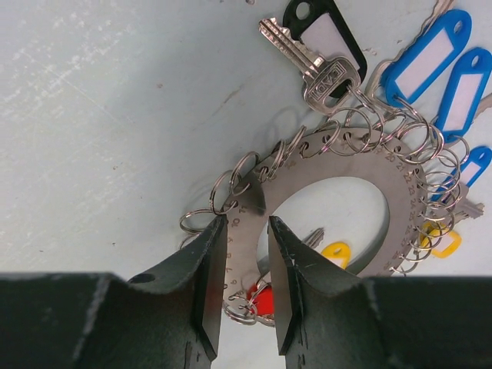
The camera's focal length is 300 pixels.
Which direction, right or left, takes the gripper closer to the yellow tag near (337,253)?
right

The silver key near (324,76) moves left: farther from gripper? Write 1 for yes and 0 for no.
0

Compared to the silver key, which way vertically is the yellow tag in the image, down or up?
down

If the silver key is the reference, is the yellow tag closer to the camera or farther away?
farther

